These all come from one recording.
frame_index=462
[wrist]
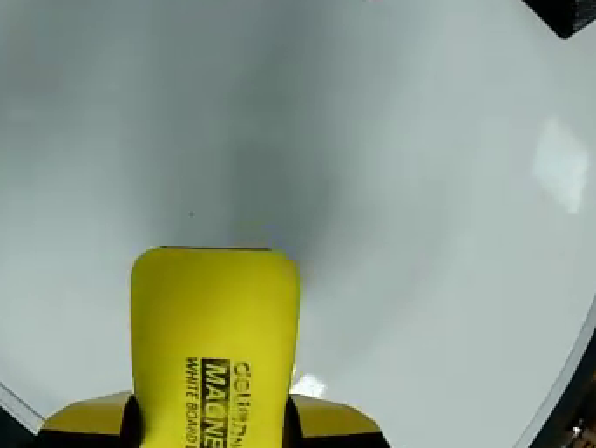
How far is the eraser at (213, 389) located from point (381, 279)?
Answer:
Approx. 11.7 cm
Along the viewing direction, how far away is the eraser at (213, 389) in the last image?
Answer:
Approx. 8.8 cm
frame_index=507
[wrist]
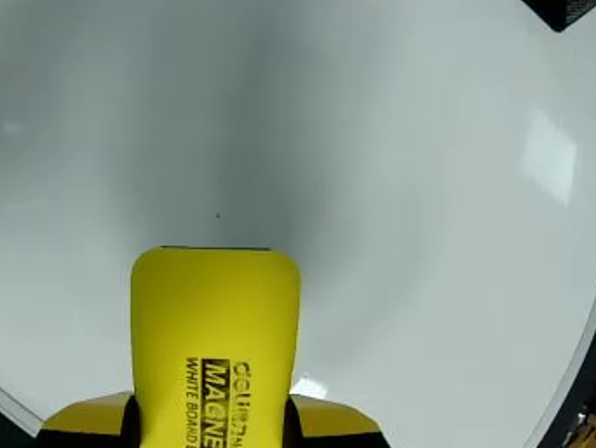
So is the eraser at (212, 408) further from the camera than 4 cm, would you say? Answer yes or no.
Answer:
Yes
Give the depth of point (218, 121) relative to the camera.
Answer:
Approx. 17.9 cm
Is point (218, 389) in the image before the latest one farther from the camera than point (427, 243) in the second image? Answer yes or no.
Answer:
No
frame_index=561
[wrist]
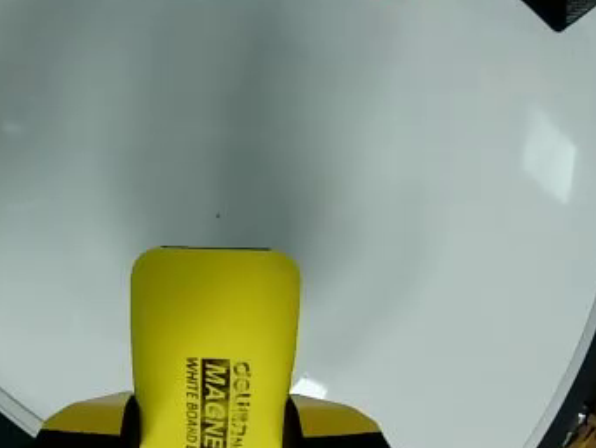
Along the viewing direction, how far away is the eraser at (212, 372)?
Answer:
Approx. 8.9 cm
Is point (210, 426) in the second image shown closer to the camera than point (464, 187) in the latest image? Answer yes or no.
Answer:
Yes
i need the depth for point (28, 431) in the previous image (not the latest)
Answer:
Approx. 15.5 cm
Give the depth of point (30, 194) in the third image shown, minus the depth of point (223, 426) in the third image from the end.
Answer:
7.6 cm
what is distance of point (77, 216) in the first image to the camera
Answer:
Approx. 17.0 cm
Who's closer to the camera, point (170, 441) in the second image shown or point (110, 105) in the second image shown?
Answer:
Point (170, 441) in the second image shown
